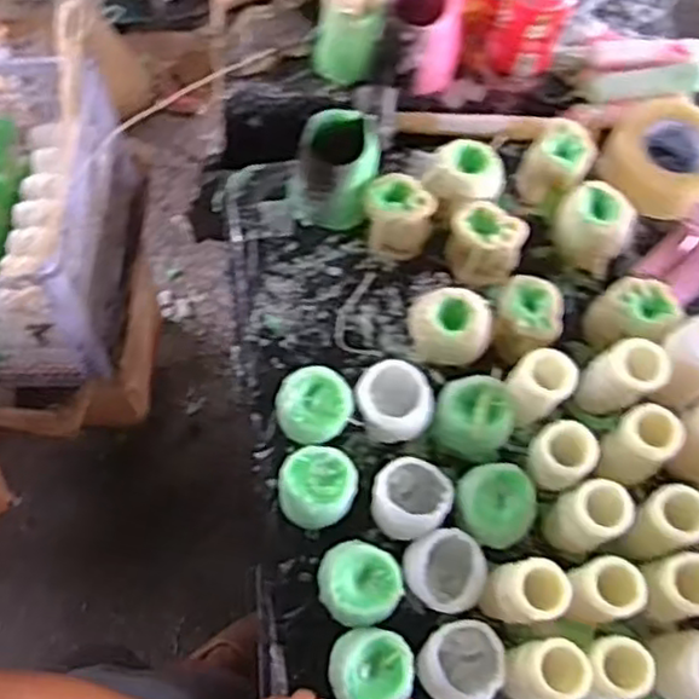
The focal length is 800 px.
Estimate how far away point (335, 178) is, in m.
0.86
